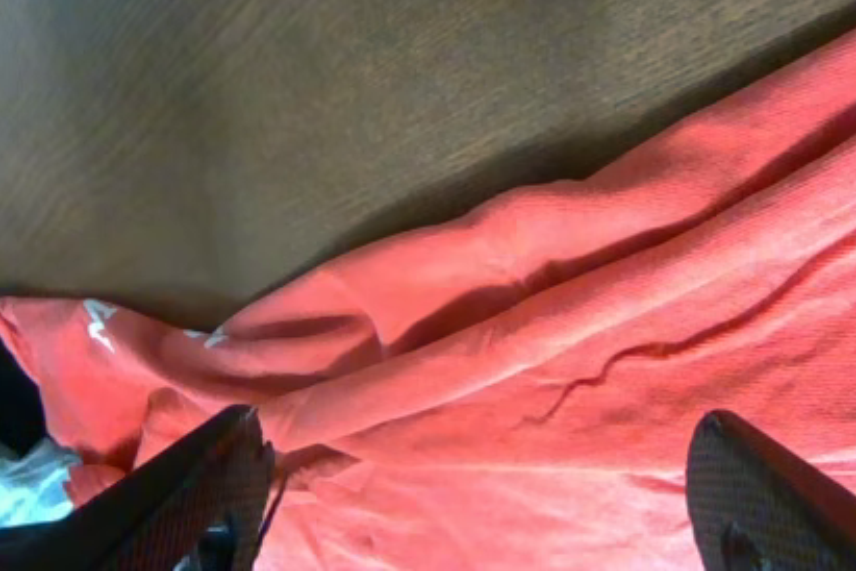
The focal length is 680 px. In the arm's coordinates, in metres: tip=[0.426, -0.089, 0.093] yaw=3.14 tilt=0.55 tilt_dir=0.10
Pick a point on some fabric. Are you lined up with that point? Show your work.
Fabric: at (846, 267)
Where the gripper would land: (668, 197)
Gap right in the picture ≈ 0.040 m
Gap up in the picture ≈ -0.011 m
Picture right, in the arm's axes = (cos(yaw), sin(yaw)) = (cos(3.14), sin(3.14)) = (-1.000, 0.002)
Picture up, in the arm's axes = (-sin(yaw), cos(yaw)) = (-0.002, -1.000)
Move = gap right × picture right + gap up × picture up = 0.040 × (-1.000, 0.002) + (-0.011) × (-0.002, -1.000) = (-0.040, 0.011) m
Goal = tip + move = (0.426, -0.089) + (-0.040, 0.011) = (0.386, -0.078) m
Distance to move = √((-0.040)² + 0.011²) = 0.041 m
Lined up (within 0.02 m)? 0.041 ≥ 0.02, so no
